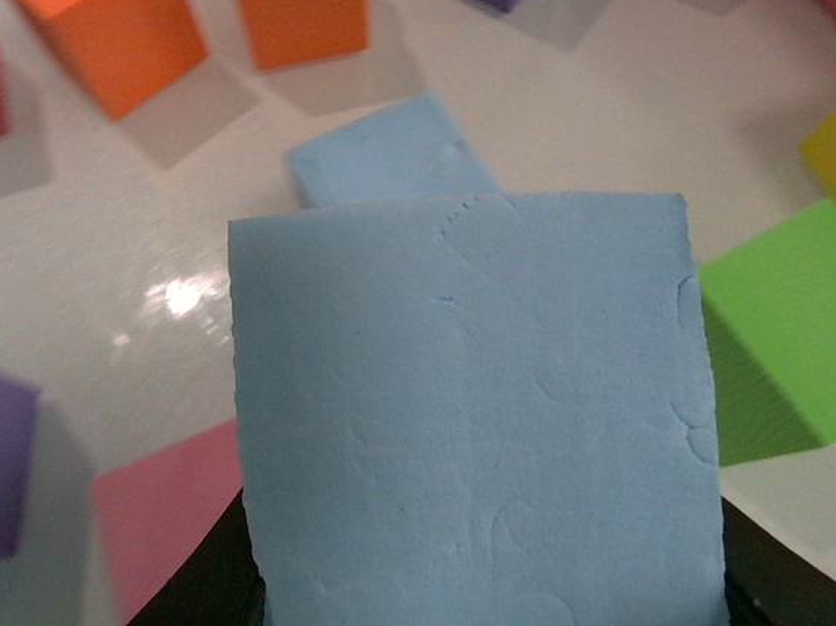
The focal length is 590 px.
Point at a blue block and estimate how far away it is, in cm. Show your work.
Pixel: (476, 396)
Edge pixels: (240, 427), (712, 405)
Size in the image = √((712 - 240)² + (427 - 405)²) = 473 px
Physical size ≈ 5.5 cm
Depth = focal length · physical size / size in the image = 590 · 5.5 / 473 = 6.9 cm
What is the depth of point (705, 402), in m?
0.068
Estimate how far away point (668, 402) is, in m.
0.068
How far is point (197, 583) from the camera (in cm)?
6.4
